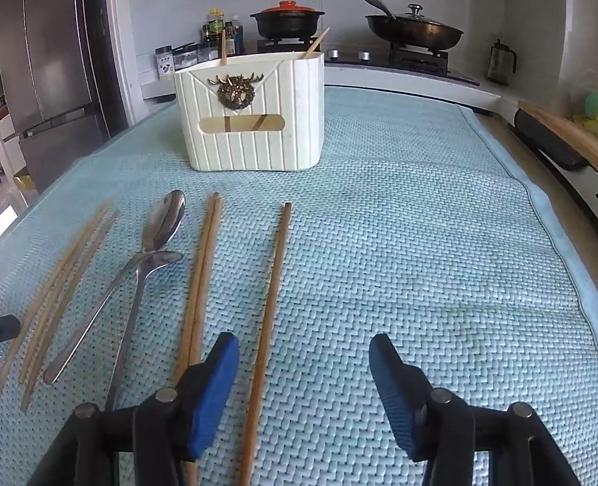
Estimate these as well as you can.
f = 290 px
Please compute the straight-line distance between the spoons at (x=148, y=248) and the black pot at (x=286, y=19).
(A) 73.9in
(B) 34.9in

B

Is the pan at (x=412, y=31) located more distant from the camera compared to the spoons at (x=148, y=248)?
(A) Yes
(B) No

A

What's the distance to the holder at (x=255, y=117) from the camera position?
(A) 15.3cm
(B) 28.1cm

B

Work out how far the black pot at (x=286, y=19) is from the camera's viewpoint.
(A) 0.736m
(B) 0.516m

A

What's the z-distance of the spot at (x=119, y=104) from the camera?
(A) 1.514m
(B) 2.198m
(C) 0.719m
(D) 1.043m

C

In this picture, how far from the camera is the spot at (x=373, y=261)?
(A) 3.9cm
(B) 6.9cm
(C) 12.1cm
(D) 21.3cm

D

